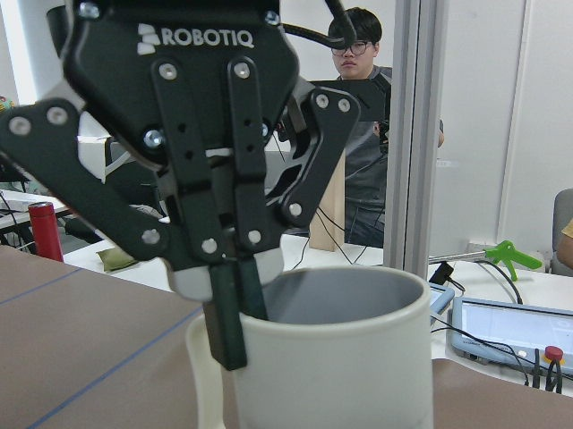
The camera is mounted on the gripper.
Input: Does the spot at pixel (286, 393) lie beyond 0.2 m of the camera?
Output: no
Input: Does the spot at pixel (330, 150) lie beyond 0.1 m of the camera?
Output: yes
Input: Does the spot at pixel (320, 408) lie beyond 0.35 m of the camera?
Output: no
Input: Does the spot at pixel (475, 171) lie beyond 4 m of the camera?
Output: no
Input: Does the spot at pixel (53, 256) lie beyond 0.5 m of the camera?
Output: yes
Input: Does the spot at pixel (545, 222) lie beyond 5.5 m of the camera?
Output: no
